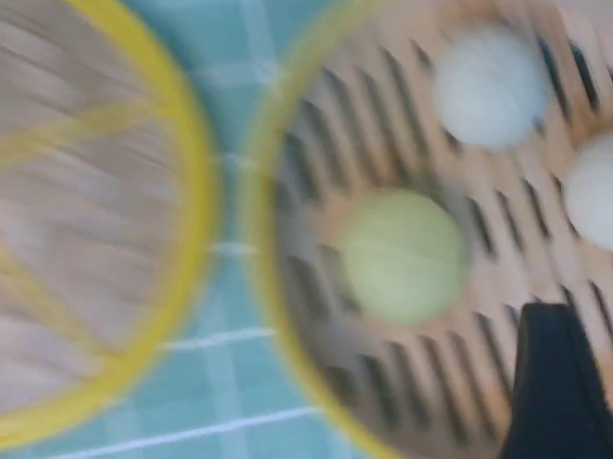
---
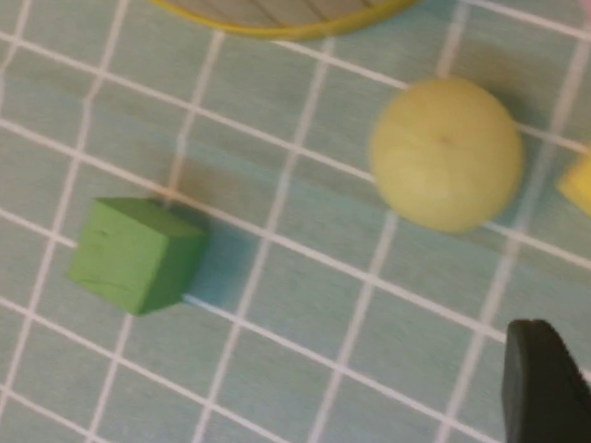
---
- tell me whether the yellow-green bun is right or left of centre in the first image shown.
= right
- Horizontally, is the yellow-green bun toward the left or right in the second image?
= right
